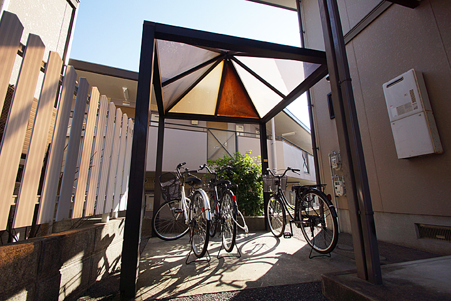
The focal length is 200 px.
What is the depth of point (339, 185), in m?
3.764
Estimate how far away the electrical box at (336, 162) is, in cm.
387.3
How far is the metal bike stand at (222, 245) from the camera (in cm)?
242.6
